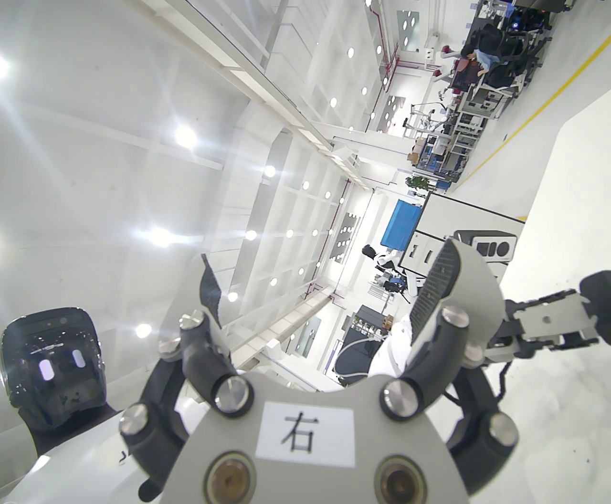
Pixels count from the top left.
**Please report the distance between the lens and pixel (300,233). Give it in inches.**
260.7 in

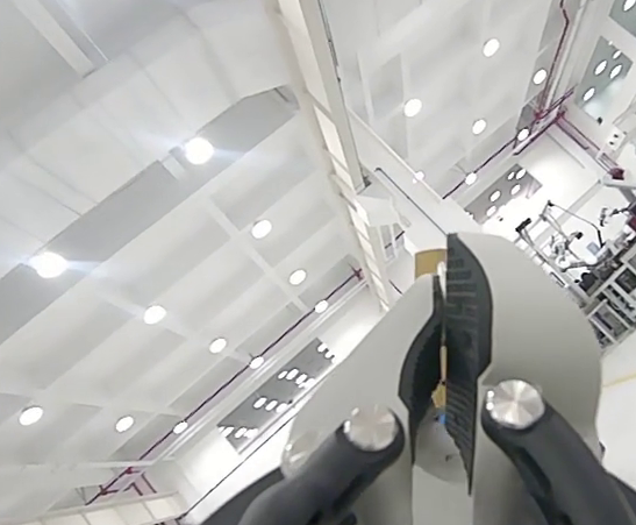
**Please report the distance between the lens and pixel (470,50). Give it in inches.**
232.8 in

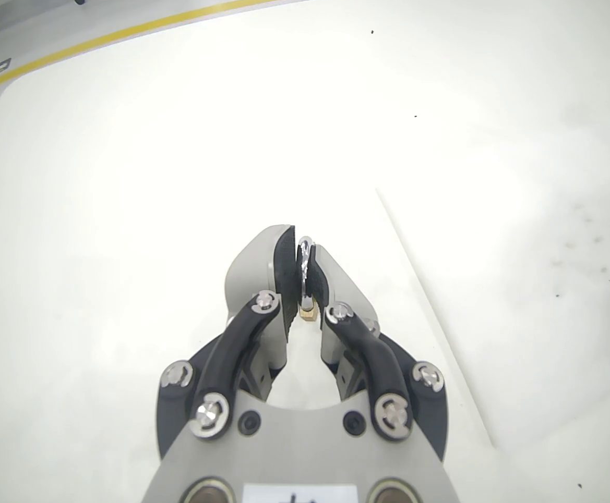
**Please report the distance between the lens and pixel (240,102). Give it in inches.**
8.8 in

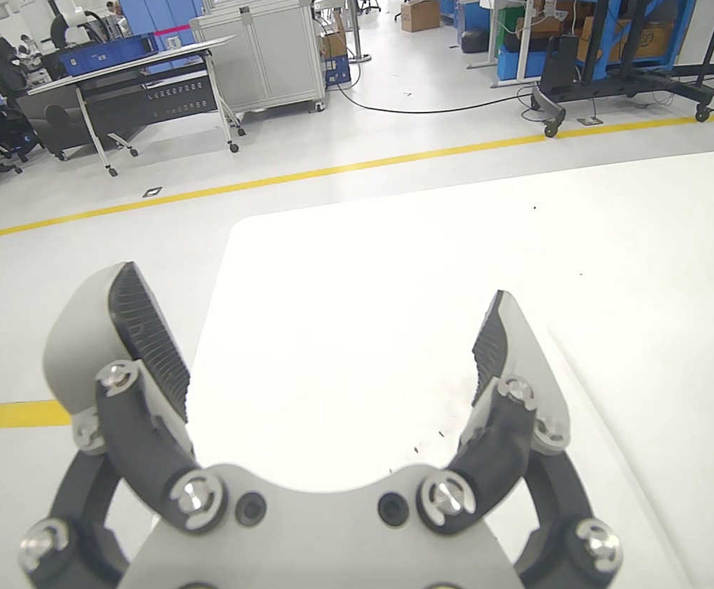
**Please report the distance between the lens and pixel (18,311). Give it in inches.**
58.3 in

